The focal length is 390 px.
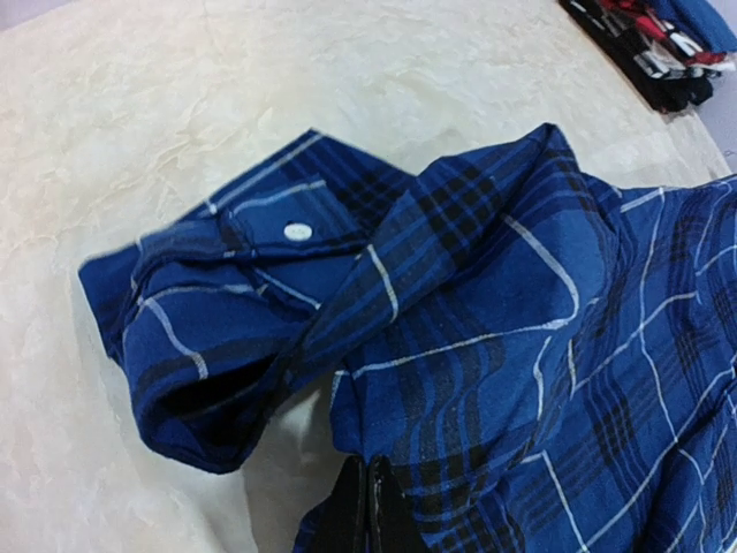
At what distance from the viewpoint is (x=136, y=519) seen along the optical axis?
0.139 metres

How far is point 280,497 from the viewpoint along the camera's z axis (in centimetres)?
16.2

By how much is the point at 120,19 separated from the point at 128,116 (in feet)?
0.385

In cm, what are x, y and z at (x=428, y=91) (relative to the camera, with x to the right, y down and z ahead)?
(4.7, -13.4, 27.0)

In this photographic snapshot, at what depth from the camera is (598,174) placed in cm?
29.5

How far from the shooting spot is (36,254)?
16.3 cm

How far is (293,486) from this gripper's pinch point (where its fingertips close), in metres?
0.094

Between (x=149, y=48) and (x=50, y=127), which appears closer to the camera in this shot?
(x=50, y=127)

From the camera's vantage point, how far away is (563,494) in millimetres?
188

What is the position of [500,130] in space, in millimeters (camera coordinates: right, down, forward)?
(103, -107, 276)

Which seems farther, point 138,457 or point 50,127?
point 50,127

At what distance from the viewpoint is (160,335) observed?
0.124 m

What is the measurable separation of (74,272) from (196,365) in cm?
11.2

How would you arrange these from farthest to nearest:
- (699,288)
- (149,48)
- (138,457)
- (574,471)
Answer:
(699,288) > (149,48) > (574,471) > (138,457)

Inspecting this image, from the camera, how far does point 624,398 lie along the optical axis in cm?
22.2

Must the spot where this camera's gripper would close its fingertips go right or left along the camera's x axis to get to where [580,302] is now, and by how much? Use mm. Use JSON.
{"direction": "right", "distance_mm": 87}

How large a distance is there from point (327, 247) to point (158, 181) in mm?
106

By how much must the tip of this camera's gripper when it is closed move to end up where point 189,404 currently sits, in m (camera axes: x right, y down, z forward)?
(-0.065, -0.003, 0.036)

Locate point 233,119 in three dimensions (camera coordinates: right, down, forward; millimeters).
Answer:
(-82, -93, 220)

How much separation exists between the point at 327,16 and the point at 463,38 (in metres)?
0.126

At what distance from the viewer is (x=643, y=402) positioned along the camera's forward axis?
0.226 meters

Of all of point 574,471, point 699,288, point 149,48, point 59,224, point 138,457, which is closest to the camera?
point 138,457

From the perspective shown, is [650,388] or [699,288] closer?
[650,388]

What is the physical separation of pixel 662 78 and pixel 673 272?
27.0 cm

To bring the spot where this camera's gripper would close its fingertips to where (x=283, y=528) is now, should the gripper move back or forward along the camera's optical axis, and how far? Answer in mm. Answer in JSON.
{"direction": "back", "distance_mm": 33}

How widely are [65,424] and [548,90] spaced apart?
441mm

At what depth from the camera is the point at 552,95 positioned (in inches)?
12.45
